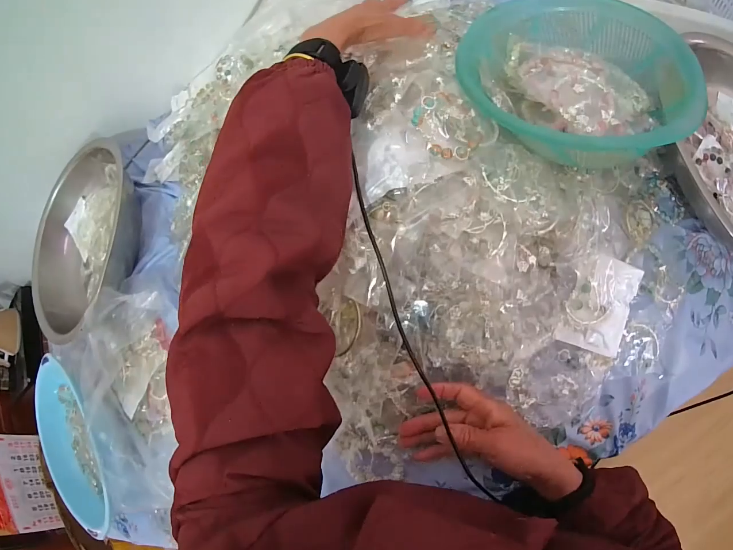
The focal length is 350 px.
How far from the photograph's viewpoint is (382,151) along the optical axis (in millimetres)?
293

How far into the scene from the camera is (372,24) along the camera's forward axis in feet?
0.951

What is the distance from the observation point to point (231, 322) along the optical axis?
7.18 inches

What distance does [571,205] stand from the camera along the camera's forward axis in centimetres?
28.6

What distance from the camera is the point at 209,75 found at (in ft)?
1.752

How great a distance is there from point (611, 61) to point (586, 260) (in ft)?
0.768

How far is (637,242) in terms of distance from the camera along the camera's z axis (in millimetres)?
282

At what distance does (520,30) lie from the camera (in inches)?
11.43

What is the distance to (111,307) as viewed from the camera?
1.283 feet

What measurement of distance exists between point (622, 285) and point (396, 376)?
0.810 ft

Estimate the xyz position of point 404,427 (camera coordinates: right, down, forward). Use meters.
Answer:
(0.033, 0.147, 0.316)

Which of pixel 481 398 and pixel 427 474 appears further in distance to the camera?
pixel 427 474

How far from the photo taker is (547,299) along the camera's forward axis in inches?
12.19

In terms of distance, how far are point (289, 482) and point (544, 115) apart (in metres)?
0.372

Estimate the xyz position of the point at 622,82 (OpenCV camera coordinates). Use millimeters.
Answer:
(265, -206, 258)

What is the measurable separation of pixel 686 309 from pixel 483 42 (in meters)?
0.370

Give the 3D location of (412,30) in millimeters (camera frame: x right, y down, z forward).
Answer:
(43, -270, 321)

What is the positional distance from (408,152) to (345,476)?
347 mm

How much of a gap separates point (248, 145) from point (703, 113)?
33.6cm
